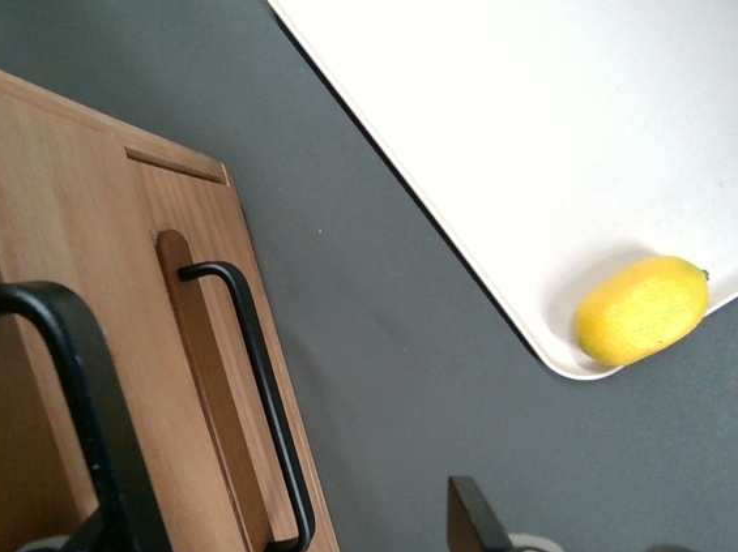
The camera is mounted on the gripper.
Question: Which has the larger depth value, the handle at x=281, y=551 or the tray?
Answer: the tray

Question: Grasp planning: width of the lemon?
Answer: 2.0 inches

Question: What's the depth to the lemon?
Answer: 11.7 inches

